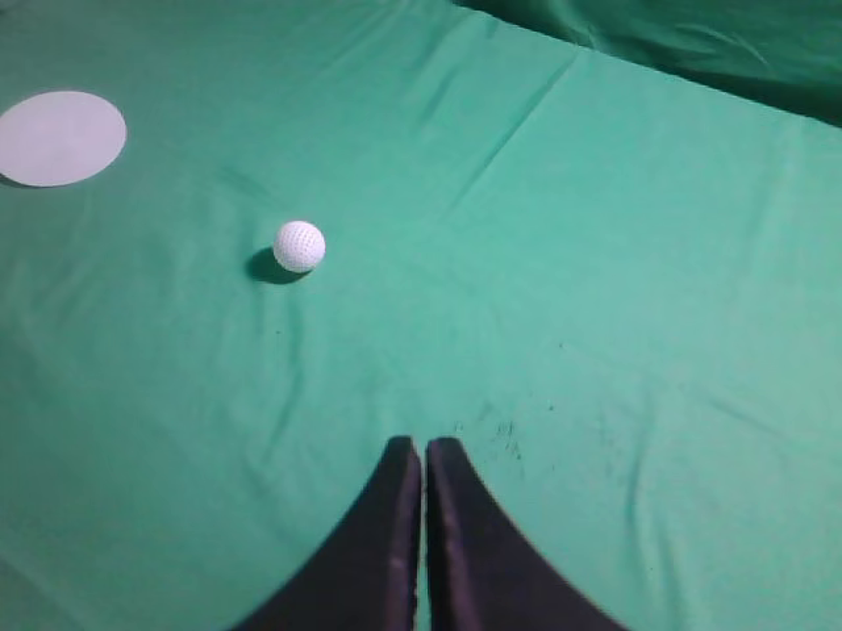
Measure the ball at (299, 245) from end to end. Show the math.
Physical size ≈ 4.0 cm
Edges: (291, 271), (307, 222)
Apparent size = √((307 − 291)² + (271 − 222)²) = 52 px
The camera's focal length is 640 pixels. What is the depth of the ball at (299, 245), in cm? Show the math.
Distance from the camera = focal length × physical size / apparent size = 640 × 4.0 / 52 = 49.2 cm
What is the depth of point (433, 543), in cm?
9.7
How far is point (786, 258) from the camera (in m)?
0.529
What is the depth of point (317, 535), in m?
0.397
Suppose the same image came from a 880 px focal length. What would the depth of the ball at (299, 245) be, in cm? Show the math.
Distance from the camera = focal length × physical size / apparent size = 880 × 4.0 / 52 = 67.7 cm
